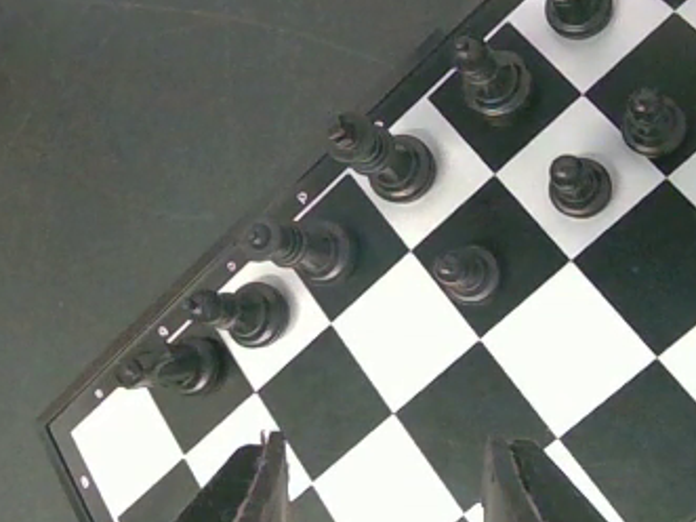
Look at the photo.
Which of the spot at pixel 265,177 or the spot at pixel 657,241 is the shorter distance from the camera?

The spot at pixel 657,241.

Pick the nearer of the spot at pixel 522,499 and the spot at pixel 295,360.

The spot at pixel 522,499.

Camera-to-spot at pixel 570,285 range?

~20.9 cm.

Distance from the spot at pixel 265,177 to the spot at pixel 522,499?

~20.8 cm.

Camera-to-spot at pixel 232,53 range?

~28.7 cm.

